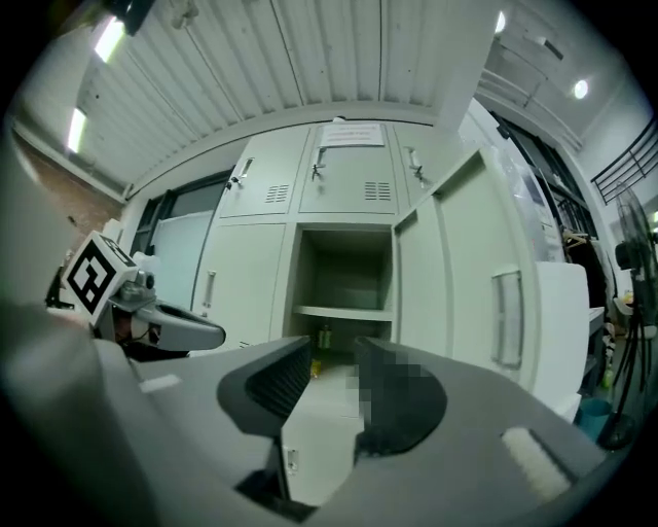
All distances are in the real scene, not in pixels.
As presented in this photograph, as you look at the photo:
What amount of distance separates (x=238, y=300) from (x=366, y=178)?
47.5 cm

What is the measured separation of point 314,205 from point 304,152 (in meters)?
0.232

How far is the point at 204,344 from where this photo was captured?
0.134 m

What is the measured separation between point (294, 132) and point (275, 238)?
0.471 metres

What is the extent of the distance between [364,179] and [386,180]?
0.060 metres

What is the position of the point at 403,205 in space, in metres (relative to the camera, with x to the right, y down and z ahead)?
(0.181, -0.143, 0.365)

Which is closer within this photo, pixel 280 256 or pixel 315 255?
pixel 280 256

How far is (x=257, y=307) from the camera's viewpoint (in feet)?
1.141

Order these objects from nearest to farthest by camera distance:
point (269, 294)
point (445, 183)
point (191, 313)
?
point (191, 313) < point (445, 183) < point (269, 294)

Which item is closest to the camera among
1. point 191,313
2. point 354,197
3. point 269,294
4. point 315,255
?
point 191,313

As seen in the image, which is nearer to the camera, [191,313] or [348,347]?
[191,313]

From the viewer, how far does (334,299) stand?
71.8 cm

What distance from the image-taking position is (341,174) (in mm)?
414

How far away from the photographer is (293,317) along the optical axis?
376 millimetres

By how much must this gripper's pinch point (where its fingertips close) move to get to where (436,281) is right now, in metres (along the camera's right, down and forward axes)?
(0.165, -0.022, 0.103)

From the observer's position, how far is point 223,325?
347 millimetres

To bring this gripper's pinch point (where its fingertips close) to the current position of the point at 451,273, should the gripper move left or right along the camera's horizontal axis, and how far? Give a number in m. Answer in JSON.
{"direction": "right", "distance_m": 0.174}

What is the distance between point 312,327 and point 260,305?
287 mm

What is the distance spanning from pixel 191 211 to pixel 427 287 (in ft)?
8.643

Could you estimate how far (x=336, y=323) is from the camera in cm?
68.5

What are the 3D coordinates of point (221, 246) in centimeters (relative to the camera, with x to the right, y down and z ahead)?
(-33.5, -4.5, 41.1)

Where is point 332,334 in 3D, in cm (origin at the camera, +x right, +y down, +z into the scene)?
(0.1, 33.3, 67.4)

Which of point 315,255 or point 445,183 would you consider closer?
point 445,183

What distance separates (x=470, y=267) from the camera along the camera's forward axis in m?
0.158

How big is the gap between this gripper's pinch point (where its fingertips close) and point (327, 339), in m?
0.589

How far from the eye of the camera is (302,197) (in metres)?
0.411

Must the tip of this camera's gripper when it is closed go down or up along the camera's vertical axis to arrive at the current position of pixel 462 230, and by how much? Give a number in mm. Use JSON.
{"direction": "up", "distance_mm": 96}
